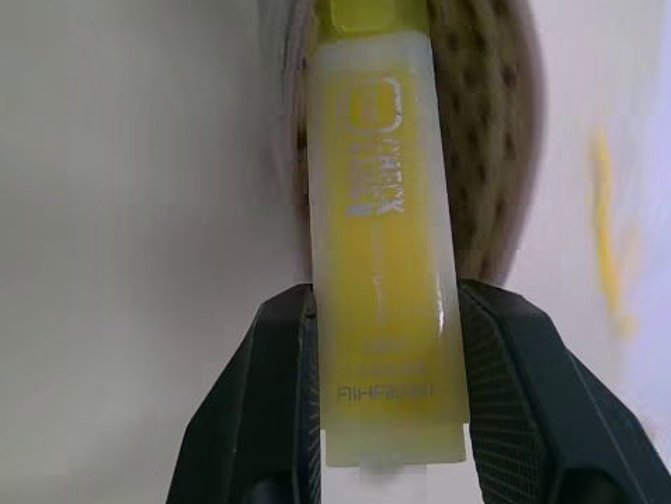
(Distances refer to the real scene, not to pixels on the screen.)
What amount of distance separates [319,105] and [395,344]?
0.046m

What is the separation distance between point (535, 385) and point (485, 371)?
0.047 ft

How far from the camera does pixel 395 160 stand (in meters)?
0.099

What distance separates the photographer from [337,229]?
0.097 metres

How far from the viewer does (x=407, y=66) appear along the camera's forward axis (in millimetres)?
103

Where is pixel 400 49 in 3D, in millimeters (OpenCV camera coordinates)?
(12, -37, 104)

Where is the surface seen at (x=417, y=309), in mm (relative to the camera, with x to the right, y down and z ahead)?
(13, 10, 91)

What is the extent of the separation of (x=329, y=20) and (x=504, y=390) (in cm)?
7.6

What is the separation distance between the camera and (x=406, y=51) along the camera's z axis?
0.104 metres

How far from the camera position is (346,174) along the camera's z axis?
3.91 inches

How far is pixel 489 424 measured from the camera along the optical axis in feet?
0.249

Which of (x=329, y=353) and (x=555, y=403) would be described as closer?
(x=555, y=403)

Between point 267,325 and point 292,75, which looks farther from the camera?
point 292,75

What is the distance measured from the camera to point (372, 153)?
10.0 cm

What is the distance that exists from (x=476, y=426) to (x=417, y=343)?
0.016 metres

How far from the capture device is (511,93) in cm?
12.2

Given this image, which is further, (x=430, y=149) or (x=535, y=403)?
(x=430, y=149)

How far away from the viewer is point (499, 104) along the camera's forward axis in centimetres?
12.3

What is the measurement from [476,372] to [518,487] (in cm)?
2.1

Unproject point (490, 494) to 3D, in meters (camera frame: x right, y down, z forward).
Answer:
(0.022, 0.034, 0.077)

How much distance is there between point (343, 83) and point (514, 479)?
0.073 m
